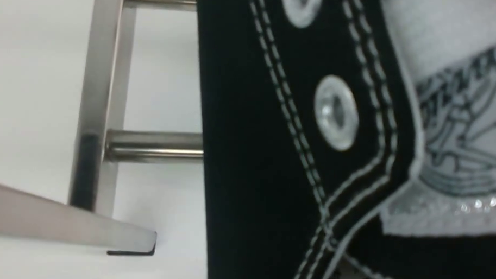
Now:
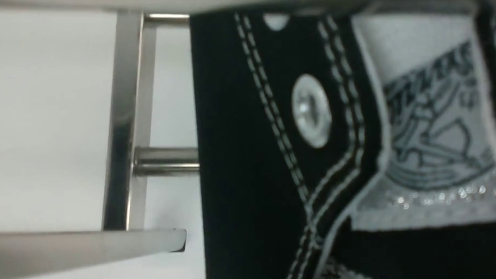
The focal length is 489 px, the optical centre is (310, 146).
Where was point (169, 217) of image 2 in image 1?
[144, 212]
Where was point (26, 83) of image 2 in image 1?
out of view
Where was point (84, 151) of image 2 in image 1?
[50, 135]
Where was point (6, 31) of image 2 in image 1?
out of view
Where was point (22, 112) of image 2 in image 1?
out of view
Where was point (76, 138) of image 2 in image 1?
[42, 120]
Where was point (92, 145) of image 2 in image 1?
[59, 129]
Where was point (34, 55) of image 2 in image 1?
[4, 31]
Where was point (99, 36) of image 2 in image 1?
[76, 17]
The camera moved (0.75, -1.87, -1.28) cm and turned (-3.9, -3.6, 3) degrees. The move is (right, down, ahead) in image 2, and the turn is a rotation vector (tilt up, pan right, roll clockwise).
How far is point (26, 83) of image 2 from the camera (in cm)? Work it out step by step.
In image 1: out of view, so can't triangulate
Depth ≈ 27.1 cm
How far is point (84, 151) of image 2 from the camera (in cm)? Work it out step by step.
In image 1: (50, 135)
Lens distortion: small
Corrected for the turn = (50, 135) rotated by (3.9, 3.6, -3) degrees = (86, 115)
Parallax in y = 115 - 151 = -36 px
Pixels from centre = 115 - 146 = -31 px
Depth = (focal length · move down - pixels from centre · move ahead) / parallax = (489 · (-1.87) - (-31) · (-1.28)) / (-36) = (-914.43 - 39.68) / (-36) = -954.11 / (-36) = 26.5 cm
